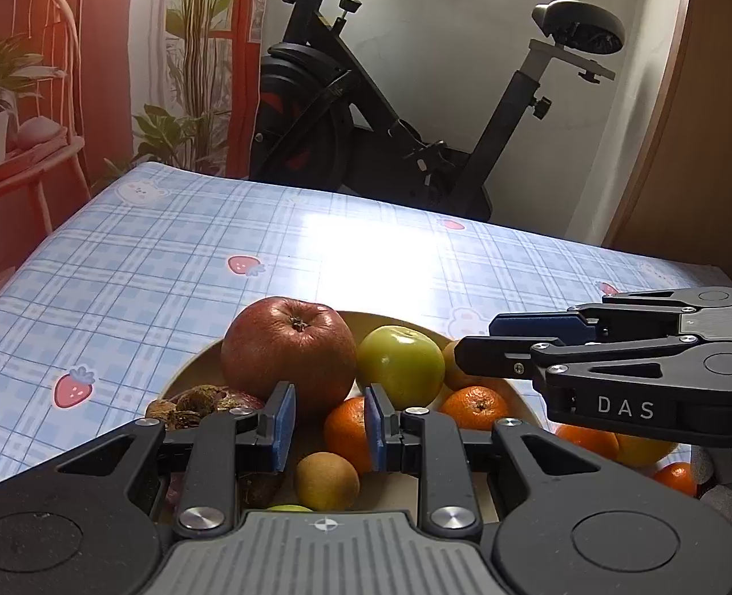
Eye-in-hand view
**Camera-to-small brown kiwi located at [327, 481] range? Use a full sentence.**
From the lens, the small brown kiwi located at [327, 481] is about 14.5 cm away.

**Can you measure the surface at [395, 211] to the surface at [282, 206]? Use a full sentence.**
The distance separating the surface at [395, 211] and the surface at [282, 206] is roughly 11.6 cm.

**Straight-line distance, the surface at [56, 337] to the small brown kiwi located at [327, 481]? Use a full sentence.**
A string stretched from the surface at [56, 337] to the small brown kiwi located at [327, 481] would measure 20.3 cm.

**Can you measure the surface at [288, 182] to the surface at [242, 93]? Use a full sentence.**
The distance separating the surface at [288, 182] and the surface at [242, 93] is roughly 31.9 cm.

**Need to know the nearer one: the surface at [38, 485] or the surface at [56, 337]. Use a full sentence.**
Of the surface at [38, 485] and the surface at [56, 337], the lower depth value goes to the surface at [38, 485].

